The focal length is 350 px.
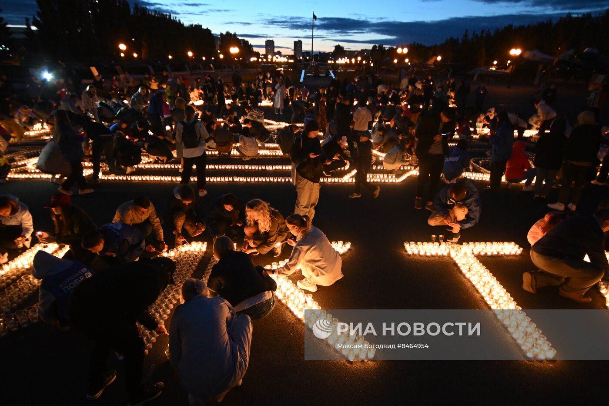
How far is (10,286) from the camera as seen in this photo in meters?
4.24

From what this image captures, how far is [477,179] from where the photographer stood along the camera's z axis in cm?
879

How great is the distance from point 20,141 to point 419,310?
13630 millimetres

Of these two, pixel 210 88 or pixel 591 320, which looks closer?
pixel 591 320

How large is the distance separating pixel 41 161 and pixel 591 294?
943 cm

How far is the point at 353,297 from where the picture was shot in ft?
14.2

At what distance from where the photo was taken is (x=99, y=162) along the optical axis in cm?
792

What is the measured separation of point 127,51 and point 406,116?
163 ft

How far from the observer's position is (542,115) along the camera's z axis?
32.8ft

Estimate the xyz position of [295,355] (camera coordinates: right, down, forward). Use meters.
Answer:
(-0.09, 1.55, 3.50)

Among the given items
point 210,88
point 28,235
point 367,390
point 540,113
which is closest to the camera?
point 367,390

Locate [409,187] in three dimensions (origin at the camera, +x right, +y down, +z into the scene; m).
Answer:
(2.48, -0.37, 8.20)

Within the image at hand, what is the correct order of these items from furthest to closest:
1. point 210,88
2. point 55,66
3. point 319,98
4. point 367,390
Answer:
point 55,66 > point 210,88 > point 319,98 > point 367,390

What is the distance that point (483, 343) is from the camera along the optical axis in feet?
12.0

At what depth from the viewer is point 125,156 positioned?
27.0 ft

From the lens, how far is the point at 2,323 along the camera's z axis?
12.1ft

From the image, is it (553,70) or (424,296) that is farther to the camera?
(553,70)

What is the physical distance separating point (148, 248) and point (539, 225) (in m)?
5.50

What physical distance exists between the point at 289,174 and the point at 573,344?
6.62m

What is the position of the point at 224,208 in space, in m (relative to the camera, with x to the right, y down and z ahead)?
(-1.22, 0.08, 5.26)

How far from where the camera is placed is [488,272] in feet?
15.5

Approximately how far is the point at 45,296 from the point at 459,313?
4352mm
